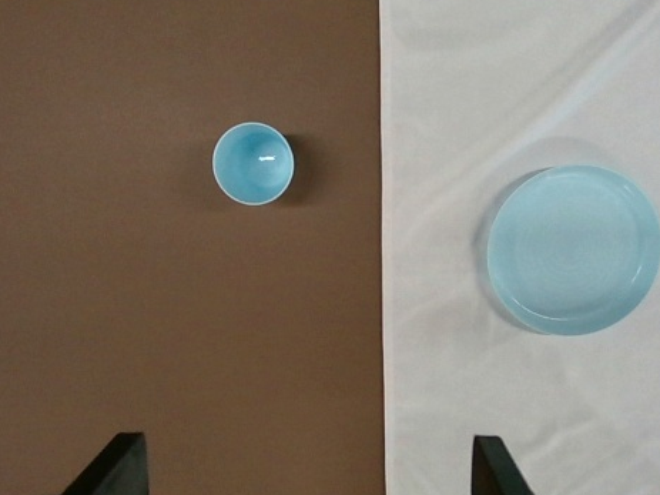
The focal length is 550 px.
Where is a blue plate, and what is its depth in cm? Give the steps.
Pixel: (575, 250)
Endpoints: (573, 164), (573, 334)
Size in the image = 334 - 164 = 170 px
Actual size ≈ 18.3 cm
Distance = focal length × actual size / size in the image = 550 × 18.3 / 170 = 59.2 cm
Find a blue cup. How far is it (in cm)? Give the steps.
Pixel: (254, 163)
Endpoints: (253, 123), (253, 206)
Size in the image = 206 - 123 = 83 px
Actual size ≈ 8.3 cm
Distance = focal length × actual size / size in the image = 550 × 8.3 / 83 = 55.0 cm
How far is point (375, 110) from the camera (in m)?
0.583
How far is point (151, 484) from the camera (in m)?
0.660
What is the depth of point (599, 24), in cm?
56.0
